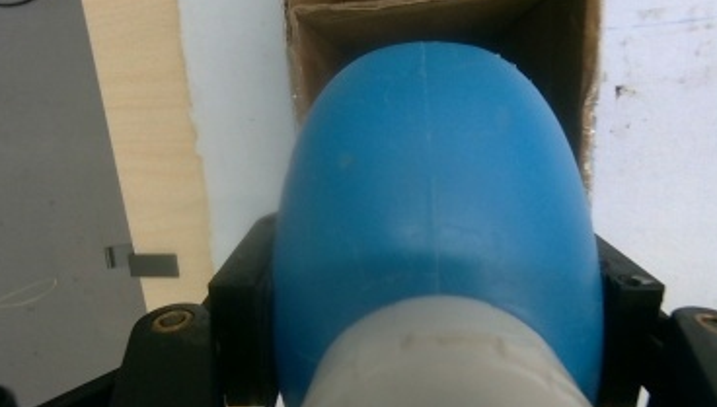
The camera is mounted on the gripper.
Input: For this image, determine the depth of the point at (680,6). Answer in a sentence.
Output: Looking through the camera, the point at (680,6) is about 267 millimetres away.
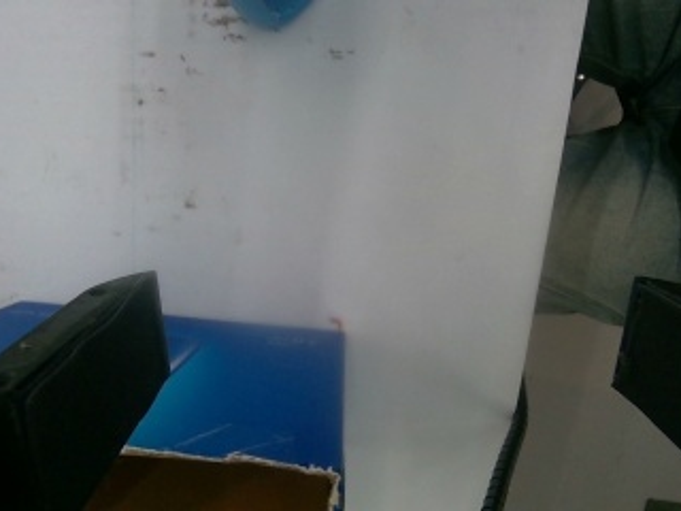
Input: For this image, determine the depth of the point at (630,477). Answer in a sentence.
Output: Looking through the camera, the point at (630,477) is about 1118 millimetres away.
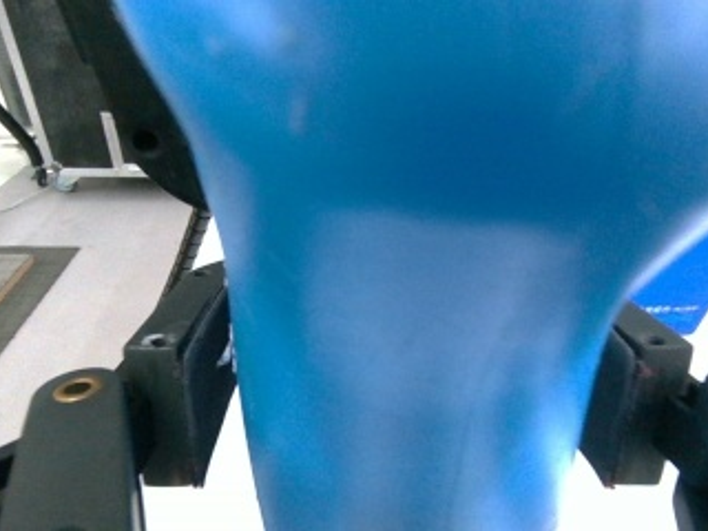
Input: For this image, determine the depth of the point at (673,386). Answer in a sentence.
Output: Looking through the camera, the point at (673,386) is about 77 millimetres away.
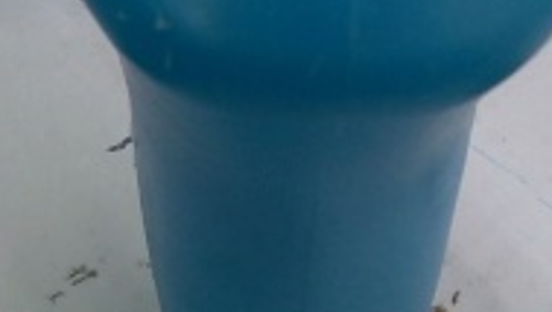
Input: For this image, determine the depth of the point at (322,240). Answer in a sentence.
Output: Looking through the camera, the point at (322,240) is about 66 millimetres away.
